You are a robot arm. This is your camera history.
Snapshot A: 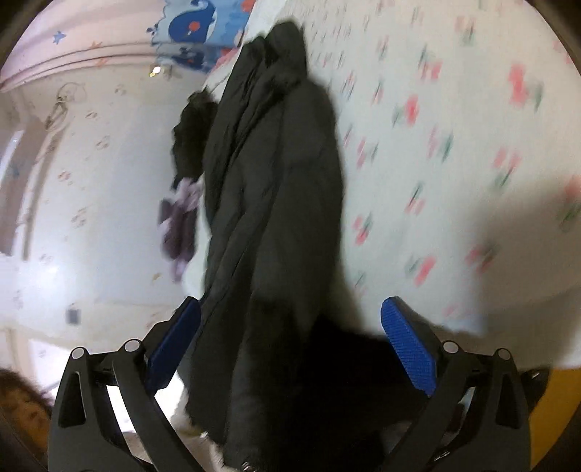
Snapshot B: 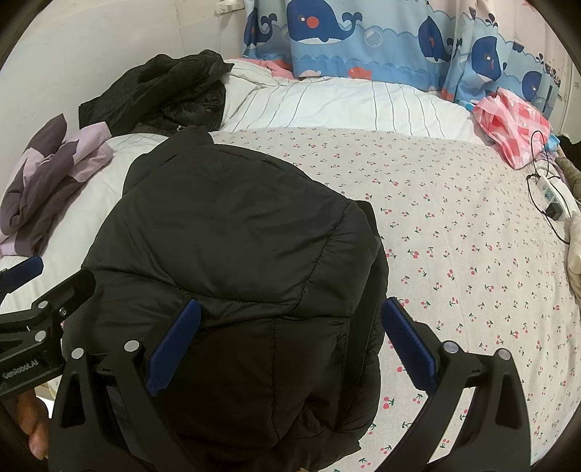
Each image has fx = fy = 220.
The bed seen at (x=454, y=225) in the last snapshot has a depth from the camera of 29.7 cm.
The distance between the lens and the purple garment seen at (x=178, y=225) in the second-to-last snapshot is 77.5 cm.
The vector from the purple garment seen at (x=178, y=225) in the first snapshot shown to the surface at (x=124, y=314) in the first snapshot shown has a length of 64.0 cm.
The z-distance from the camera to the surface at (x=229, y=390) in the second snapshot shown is 9.6 cm.
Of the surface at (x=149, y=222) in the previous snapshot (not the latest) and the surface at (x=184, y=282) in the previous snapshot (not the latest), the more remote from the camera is the surface at (x=149, y=222) in the previous snapshot (not the latest).
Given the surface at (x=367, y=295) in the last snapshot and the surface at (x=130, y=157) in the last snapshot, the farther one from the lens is the surface at (x=130, y=157) in the last snapshot.
